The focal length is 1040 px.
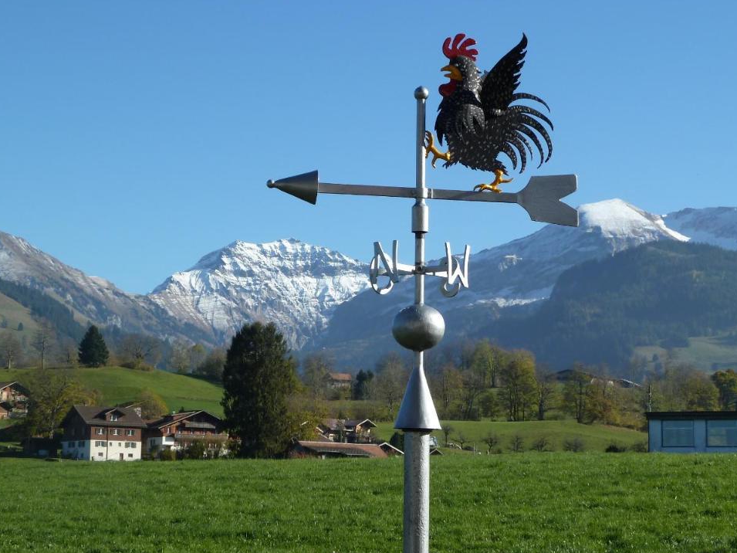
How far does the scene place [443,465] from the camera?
27.5 m

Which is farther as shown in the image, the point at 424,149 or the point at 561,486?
the point at 561,486

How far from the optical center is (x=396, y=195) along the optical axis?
18.1 ft

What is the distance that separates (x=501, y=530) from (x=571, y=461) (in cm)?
1170

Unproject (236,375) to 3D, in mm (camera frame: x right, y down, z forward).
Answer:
(-8988, 6755, 70334)

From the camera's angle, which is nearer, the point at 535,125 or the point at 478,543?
the point at 535,125

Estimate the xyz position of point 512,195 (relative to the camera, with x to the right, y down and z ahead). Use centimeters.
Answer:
(79, -44, 575)

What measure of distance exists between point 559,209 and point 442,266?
2.65 ft

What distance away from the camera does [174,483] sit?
26245mm

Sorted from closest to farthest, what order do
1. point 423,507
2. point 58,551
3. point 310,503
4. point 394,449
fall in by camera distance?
point 423,507 → point 58,551 → point 310,503 → point 394,449

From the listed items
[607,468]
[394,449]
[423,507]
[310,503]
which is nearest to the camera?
[423,507]

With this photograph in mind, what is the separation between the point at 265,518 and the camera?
1892 cm

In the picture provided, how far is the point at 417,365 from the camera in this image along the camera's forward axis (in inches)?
213

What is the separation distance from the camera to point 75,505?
21935 millimetres

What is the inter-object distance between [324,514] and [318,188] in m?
14.5

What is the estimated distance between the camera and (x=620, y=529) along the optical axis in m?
16.6

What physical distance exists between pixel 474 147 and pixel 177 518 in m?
15.3

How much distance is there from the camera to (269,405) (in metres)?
69.1

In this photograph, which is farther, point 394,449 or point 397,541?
point 394,449

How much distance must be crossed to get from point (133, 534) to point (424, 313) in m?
13.7

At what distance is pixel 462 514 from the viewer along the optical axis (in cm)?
1853

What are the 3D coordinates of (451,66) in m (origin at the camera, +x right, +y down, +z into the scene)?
(0.45, -1.16, 5.75)

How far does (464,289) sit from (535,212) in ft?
1.93
